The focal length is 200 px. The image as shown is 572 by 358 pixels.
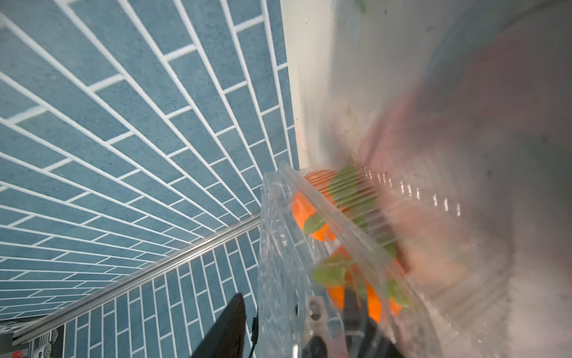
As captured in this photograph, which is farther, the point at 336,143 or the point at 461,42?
the point at 336,143

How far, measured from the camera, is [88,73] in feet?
0.65

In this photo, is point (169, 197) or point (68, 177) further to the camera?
point (169, 197)

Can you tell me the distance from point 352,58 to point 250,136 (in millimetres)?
264

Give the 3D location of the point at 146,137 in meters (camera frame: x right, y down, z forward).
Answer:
(-0.197, -0.062, 0.279)

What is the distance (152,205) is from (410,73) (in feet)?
1.51

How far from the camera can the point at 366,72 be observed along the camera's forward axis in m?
0.12

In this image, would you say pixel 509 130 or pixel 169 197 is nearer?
pixel 509 130

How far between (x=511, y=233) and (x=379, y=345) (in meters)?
0.06

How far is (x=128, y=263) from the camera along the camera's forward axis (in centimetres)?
54.3

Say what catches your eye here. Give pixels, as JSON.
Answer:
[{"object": "raised lid", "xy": [278, 263]}]

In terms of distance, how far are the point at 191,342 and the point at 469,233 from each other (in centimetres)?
70.0

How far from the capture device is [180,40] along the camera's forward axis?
0.684ft

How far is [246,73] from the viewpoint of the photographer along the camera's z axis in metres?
0.27

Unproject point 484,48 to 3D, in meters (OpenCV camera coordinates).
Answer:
(0.059, -0.039, 0.061)

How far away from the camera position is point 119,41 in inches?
7.44

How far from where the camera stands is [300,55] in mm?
200

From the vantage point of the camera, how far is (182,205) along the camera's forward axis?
0.45m
